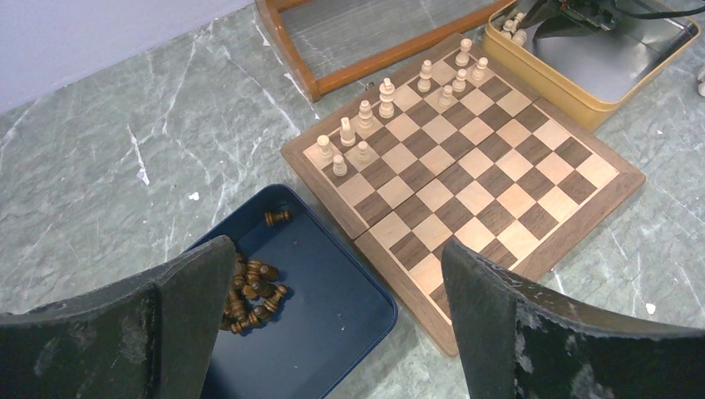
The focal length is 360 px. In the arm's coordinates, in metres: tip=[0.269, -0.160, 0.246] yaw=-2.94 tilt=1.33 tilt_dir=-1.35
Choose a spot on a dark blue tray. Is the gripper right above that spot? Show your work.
Dark blue tray: at (289, 361)
Where the gripper would land: (358, 318)
Error right in the picture ≈ -0.067 m
Error up in the picture ≈ -0.040 m
Picture right, in the arm's axes = (cos(yaw), sin(yaw)) = (cos(-2.94), sin(-2.94)) = (-0.980, -0.200)
Picture up, in the arm's axes = (-sin(yaw), cos(yaw)) = (0.200, -0.980)
Move = error right × picture right + error up × picture up = -0.067 × (-0.980, -0.200) + (-0.040) × (0.200, -0.980) = (0.058, 0.053) m
Target = tip + move = (0.269, -0.160) + (0.058, 0.053) = (0.327, -0.107) m
Distance to move = √(0.058² + 0.053²) = 0.079 m
Lined up (within 0.02 m)? 0.079 ≥ 0.02, so no
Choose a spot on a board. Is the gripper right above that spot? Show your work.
Board: at (488, 174)
Where the gripper would land: (358, 318)
Error right in the picture ≈ 0.144 m
Error up in the picture ≈ 0.148 m
Picture right, in the arm's axes = (cos(yaw), sin(yaw)) = (cos(-2.94), sin(-2.94)) = (-0.980, -0.200)
Picture up, in the arm's axes = (-sin(yaw), cos(yaw)) = (0.200, -0.980)
Move = error right × picture right + error up × picture up = 0.144 × (-0.980, -0.200) + 0.148 × (0.200, -0.980) = (-0.112, -0.174) m
Target = tip + move = (0.269, -0.160) + (-0.112, -0.174) = (0.157, -0.334) m
Distance to move = √((-0.112)² + (-0.174)²) = 0.207 m
Lined up (within 0.02 m)? 0.207 ≥ 0.02, so no
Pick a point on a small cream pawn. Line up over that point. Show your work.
Small cream pawn: at (424, 75)
Where the gripper would land: (358, 318)
Error right in the picture ≈ 0.079 m
Error up in the picture ≈ 0.266 m
Picture right, in the arm's axes = (cos(yaw), sin(yaw)) = (cos(-2.94), sin(-2.94)) = (-0.980, -0.200)
Picture up, in the arm's axes = (-sin(yaw), cos(yaw)) = (0.200, -0.980)
Move = error right × picture right + error up × picture up = 0.079 × (-0.980, -0.200) + 0.266 × (0.200, -0.980) = (-0.024, -0.276) m
Target = tip + move = (0.269, -0.160) + (-0.024, -0.276) = (0.245, -0.436) m
Distance to move = √((-0.024)² + (-0.276)²) = 0.277 m
Lined up to begin with (within 0.02 m)? 0.277 ≥ 0.02, so no
